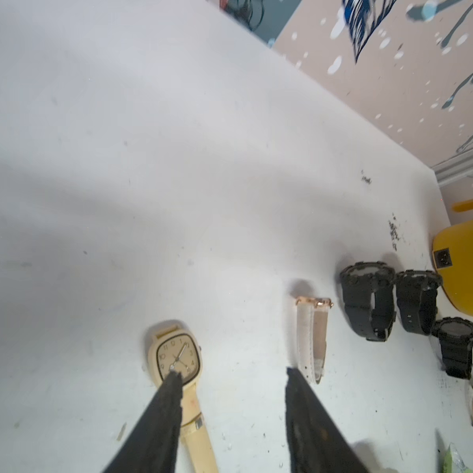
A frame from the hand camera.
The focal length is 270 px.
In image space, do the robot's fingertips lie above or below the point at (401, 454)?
Above.
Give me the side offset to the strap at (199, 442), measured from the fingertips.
2 centimeters to the left.
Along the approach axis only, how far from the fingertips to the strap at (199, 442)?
~3 centimeters.
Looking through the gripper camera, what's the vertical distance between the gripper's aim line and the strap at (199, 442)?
10 centimeters down.
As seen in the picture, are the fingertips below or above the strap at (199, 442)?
Above.
